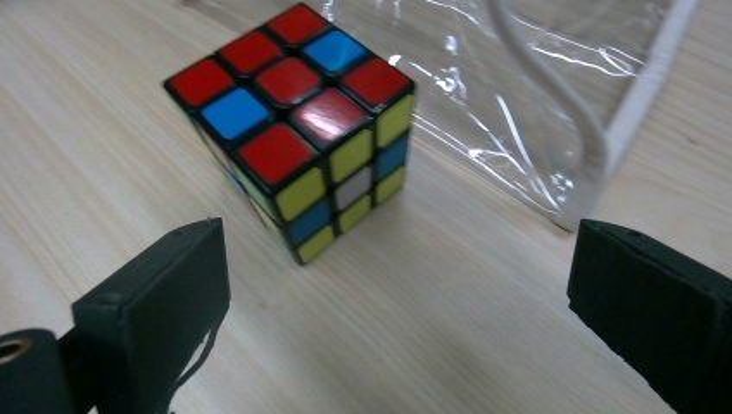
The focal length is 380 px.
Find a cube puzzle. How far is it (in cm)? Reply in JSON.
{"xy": [296, 102], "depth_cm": 10.8}
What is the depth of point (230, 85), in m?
0.112
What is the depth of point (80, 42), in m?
0.209
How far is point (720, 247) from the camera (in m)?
0.144
